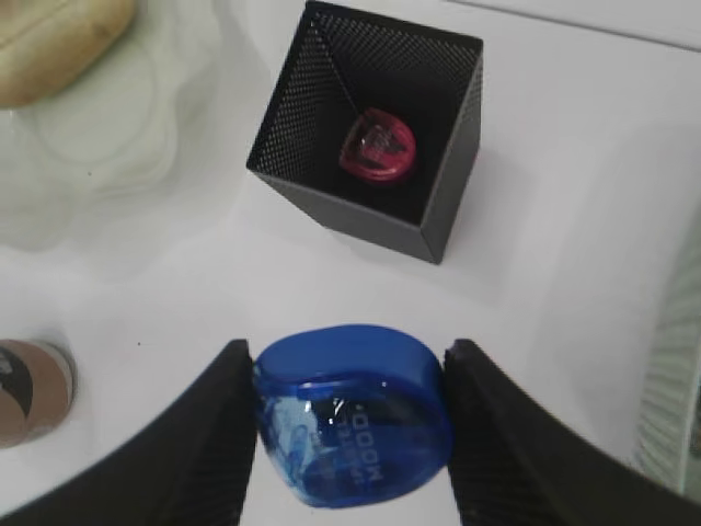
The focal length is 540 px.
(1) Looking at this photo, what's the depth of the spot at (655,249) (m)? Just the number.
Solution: 0.267
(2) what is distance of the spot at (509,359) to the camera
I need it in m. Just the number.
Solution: 0.272
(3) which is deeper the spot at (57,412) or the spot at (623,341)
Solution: spot at (57,412)
